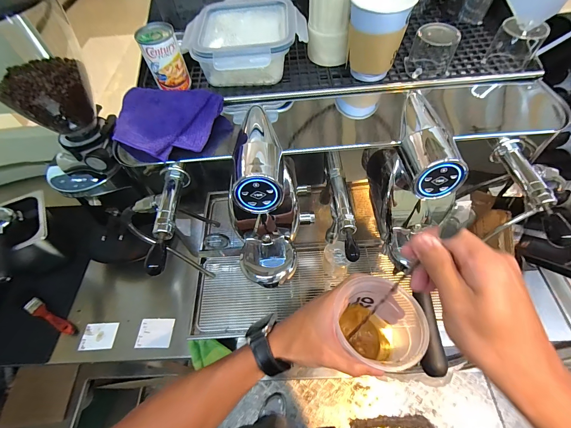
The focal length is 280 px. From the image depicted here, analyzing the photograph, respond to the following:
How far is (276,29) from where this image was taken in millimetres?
416

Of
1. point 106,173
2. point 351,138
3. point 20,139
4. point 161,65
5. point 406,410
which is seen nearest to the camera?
point 161,65

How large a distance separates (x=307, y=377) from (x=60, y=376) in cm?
95.8

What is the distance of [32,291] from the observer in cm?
72.6

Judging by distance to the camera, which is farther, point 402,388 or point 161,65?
point 402,388

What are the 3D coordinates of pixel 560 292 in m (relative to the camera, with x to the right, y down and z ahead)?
(0.668, 0.191, 0.683)

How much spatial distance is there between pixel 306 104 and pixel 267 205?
70.4 centimetres

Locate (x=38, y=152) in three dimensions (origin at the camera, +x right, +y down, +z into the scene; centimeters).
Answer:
(-107.3, -26.8, 122.2)

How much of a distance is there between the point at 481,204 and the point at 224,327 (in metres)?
0.60

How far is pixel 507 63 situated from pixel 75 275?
104.4 centimetres

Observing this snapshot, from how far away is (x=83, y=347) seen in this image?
660 millimetres

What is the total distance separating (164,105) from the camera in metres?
0.40

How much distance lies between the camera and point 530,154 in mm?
453

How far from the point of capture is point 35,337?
876mm

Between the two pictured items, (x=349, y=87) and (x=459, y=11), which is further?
(x=459, y=11)

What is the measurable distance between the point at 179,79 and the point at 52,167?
1.343ft

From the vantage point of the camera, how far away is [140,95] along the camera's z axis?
41.0 centimetres

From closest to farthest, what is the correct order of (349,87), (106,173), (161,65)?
(161,65) → (349,87) → (106,173)

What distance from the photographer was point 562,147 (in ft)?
1.69

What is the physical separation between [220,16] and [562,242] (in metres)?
0.57

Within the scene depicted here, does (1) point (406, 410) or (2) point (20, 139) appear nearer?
(2) point (20, 139)

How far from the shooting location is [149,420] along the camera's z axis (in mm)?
327

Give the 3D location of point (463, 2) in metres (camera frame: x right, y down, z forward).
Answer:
(0.311, -0.370, 0.492)
